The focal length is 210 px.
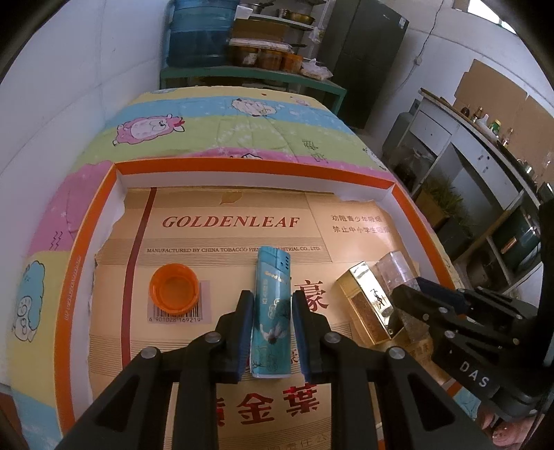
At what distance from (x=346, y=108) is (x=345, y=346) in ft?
7.259

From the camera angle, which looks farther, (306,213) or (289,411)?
(306,213)

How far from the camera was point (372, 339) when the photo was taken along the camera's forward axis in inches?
5.14

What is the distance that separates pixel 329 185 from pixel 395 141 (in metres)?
1.532

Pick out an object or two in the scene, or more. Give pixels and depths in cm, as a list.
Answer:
- orange-rimmed tray [242,168]: 18.0 cm
- cartoon-sheep quilt [225,138]: 25.2 cm
- teal lighter [272,312]: 11.5 cm
- gold YSL perfume bottle [369,305]: 13.0 cm
- green table [249,74]: 65.5 cm
- orange bottle cap [174,290]: 11.2 cm

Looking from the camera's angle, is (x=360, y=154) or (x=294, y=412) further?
(x=360, y=154)

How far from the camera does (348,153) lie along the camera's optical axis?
309 millimetres

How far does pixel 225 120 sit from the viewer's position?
0.958ft

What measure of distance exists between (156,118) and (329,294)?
35.9 cm

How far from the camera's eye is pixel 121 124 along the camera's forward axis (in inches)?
9.83

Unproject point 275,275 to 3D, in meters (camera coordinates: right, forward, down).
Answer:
(0.001, 0.129, 0.021)

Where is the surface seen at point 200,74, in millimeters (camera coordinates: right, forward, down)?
(-286, 602, -645)

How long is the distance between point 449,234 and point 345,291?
1193 mm

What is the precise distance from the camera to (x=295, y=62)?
2.283ft

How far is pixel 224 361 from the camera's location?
0.211 feet

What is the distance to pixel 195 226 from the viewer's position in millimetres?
158

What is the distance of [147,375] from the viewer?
0.048m

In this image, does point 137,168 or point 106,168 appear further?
point 106,168
